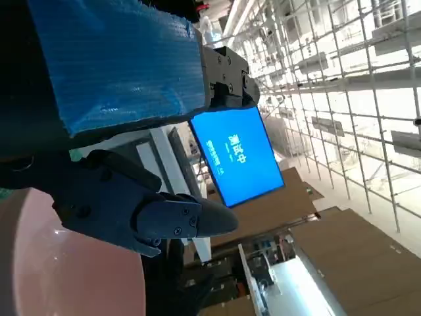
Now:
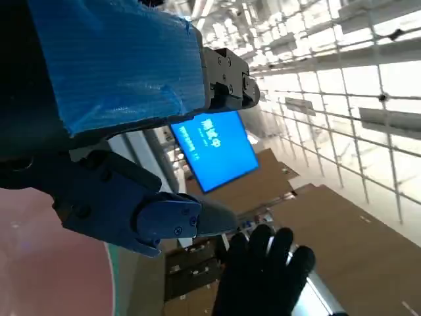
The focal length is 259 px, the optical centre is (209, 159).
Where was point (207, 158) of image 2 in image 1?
[232, 174]
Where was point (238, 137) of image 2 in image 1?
[264, 154]
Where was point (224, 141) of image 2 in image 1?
[250, 158]
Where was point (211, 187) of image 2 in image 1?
[234, 203]
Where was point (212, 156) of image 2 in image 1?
[237, 171]
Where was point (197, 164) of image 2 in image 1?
[222, 178]
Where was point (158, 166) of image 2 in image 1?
[184, 179]
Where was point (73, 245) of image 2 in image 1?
[107, 249]
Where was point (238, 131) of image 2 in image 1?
[265, 148]
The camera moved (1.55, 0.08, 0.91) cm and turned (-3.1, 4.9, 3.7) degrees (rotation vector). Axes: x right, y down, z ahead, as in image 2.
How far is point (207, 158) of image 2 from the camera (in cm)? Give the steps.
In image 1: (232, 174)
Lens distortion: small
Corrected for the turn = (232, 174) rotated by (3.1, -4.9, -3.7) degrees = (210, 159)
Shift in x = 210 − 207 = 3 px, too small to triangulate
Estimated depth ≈ 134.6 cm
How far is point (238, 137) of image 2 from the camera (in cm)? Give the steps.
In image 1: (264, 154)
Lens distortion: small
Corrected for the turn = (264, 154) rotated by (3.1, -4.9, -3.7) degrees = (240, 137)
Shift in x = 240 − 238 = 2 px, too small to triangulate
Estimated depth ≈ 136.0 cm
